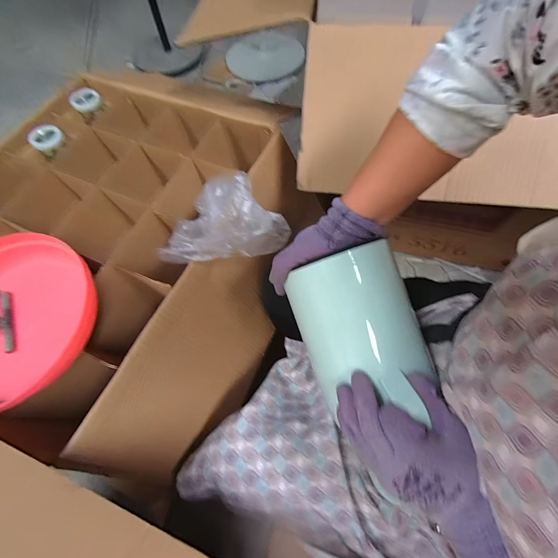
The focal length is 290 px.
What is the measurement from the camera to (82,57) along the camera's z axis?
1.44m

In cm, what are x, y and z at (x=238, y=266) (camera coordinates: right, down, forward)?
(-6.8, -2.0, 48.0)

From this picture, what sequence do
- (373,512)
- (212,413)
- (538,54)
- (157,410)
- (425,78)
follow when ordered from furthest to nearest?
1. (212,413)
2. (157,410)
3. (373,512)
4. (425,78)
5. (538,54)

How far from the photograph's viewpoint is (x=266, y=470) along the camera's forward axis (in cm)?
34.9

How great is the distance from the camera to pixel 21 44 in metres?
1.61

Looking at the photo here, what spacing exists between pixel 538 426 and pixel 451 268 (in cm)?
87.8

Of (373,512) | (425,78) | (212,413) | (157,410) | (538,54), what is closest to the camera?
(538,54)

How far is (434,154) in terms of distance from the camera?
25.8 cm

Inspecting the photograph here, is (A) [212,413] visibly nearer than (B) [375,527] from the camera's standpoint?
No

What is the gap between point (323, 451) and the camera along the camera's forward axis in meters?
0.36

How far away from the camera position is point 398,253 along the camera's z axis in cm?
93.9

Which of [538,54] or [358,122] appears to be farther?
[358,122]

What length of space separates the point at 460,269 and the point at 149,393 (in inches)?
37.23

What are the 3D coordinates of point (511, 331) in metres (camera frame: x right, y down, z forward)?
(0.162, 0.036, 0.201)

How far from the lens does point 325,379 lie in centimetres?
34.5

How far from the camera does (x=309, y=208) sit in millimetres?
725

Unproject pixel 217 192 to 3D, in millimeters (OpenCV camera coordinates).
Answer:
(-106, -149, 497)

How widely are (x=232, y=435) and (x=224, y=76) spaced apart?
1482 mm

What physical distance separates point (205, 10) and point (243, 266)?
693 millimetres

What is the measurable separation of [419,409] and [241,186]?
1.282 ft

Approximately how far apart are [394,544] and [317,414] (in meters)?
0.16

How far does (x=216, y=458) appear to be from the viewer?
0.37m

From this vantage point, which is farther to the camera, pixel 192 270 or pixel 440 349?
pixel 192 270
